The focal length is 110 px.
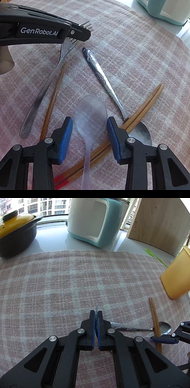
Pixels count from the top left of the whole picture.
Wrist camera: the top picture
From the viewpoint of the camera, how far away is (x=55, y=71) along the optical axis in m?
0.141

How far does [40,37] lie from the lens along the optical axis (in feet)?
0.201

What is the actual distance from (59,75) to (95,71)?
47mm

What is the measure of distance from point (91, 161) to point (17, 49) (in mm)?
211

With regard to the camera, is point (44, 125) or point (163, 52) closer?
point (44, 125)

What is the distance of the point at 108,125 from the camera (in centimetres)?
11.4

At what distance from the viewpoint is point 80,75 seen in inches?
5.52

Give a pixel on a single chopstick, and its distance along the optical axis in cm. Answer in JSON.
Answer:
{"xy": [54, 97], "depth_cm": 12.9}

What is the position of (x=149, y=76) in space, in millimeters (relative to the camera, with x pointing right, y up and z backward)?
(78, 26, -144)

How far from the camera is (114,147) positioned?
8.3 cm

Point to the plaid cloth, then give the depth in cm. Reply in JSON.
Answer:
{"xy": [137, 47], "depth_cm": 15.5}

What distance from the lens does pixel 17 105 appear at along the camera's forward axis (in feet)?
0.417

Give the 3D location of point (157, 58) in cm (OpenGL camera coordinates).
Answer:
(10.4, 5.9, -15.3)

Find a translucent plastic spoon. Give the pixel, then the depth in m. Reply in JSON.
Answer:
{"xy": [90, 113], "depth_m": 0.129}

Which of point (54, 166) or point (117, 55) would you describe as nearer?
point (54, 166)

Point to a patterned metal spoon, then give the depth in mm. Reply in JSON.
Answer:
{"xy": [102, 79], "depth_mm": 138}

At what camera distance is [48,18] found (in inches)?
2.49

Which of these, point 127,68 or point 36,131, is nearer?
point 36,131

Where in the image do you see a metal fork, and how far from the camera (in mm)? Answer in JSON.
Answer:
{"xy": [49, 83], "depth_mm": 136}

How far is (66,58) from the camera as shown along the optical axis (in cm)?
14.6

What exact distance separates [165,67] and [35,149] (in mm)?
198

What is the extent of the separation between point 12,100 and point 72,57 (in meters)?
0.111
